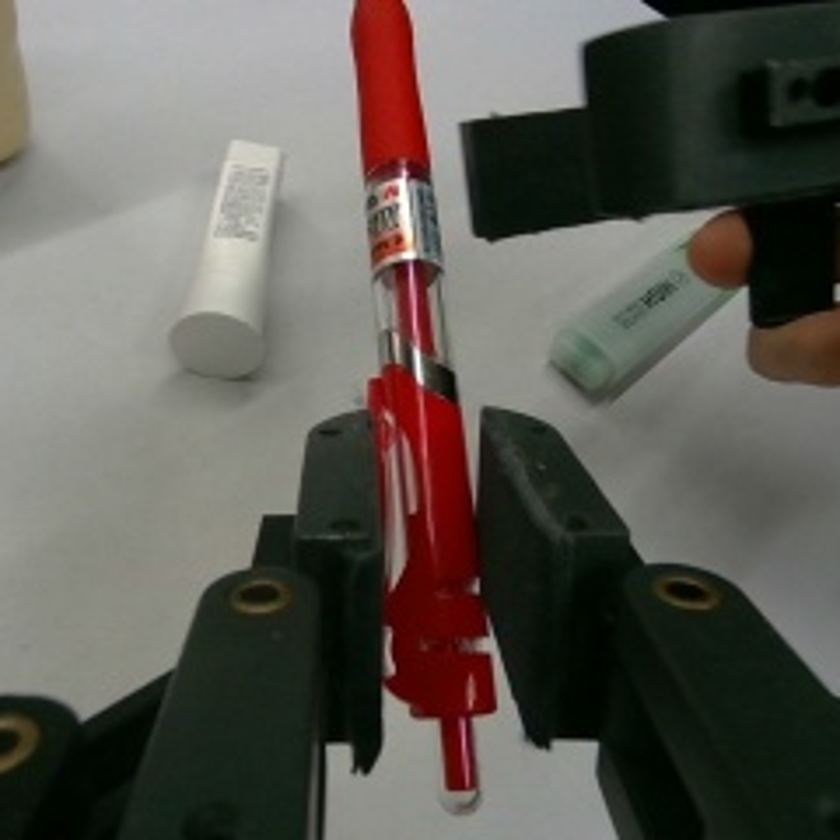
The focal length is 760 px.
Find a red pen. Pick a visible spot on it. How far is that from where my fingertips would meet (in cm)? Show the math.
Where the fingertips would meet: at (428, 470), depth ≈ 11.4 cm
Red pen: at (439, 680), depth ≈ 8.6 cm
Ahead = object depth - fingertip depth = 8.6 - 11.4 = -2.8 cm
Right of the fingertips ≈ -0.1 cm
Down from the fingertips ≈ 2.2 cm
Total distance = √(ahead² + right² + down²) = √((-2.8)² + (-0.1)² + 2.2²) = 3.6 cm
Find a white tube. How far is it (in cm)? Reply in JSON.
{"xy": [218, 337], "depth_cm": 21.4}
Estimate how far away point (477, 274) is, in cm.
27.7
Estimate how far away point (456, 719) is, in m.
0.09
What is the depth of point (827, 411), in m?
0.27
